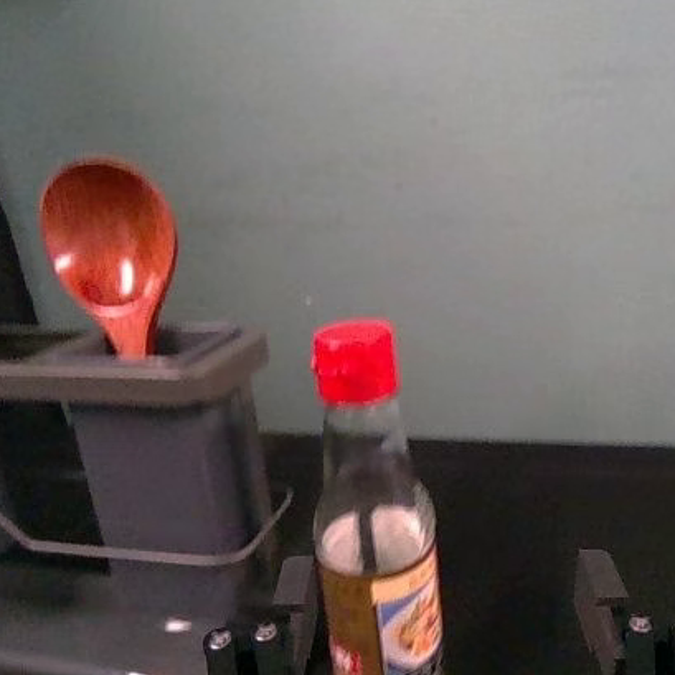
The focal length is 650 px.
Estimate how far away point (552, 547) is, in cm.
39.1
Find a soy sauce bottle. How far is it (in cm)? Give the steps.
Location: (375, 519)
Edge pixels: (314, 522), (433, 514)
Size in the image = sqrt((433 - 314)^2 + (522 - 514)^2) = 119 px
True size ≈ 4.7 cm
Depth = focal length * true size / size in the image = 650 * 4.7 / 119 = 25.7 cm
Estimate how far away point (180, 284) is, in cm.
87.9
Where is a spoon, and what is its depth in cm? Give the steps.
Location: (108, 221)
Edge pixels: (108, 159), (108, 340)
Size in the image = 340 - 159 = 181 px
True size ≈ 7.7 cm
Depth = focal length * true size / size in the image = 650 * 7.7 / 181 = 27.7 cm
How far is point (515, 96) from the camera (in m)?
0.713
